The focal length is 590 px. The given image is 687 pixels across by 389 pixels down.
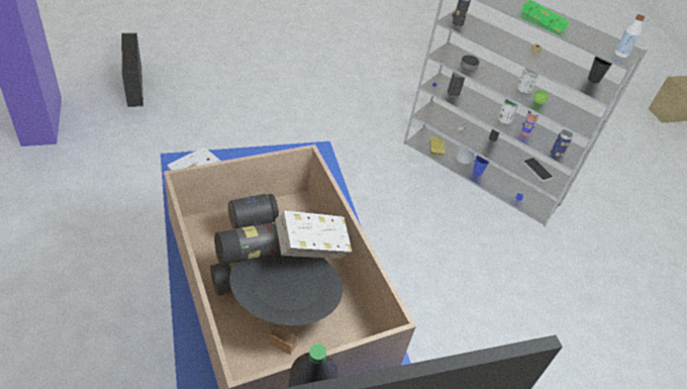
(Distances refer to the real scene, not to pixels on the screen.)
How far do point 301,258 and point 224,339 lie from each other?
0.260 metres

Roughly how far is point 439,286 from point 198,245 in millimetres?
1262

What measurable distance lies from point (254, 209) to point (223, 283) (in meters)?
0.201

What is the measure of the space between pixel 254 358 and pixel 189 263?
0.257 metres

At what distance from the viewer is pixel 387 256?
100.90 inches

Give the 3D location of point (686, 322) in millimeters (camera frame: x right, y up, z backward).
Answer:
(1488, -557, -2505)

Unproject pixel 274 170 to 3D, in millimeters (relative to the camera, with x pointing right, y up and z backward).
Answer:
(-188, 66, -1598)

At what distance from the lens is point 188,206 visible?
1.568m

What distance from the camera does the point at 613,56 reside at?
7.303ft

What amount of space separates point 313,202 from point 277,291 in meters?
0.397

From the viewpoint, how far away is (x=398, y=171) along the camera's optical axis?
116.44 inches

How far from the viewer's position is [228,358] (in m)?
1.319

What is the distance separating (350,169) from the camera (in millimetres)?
2923

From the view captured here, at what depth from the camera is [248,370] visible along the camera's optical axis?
4.278 feet

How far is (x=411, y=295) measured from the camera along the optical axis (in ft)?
7.978

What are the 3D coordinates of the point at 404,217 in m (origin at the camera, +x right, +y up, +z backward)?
(0.286, -0.109, -2.737)

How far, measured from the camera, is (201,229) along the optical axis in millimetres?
1564
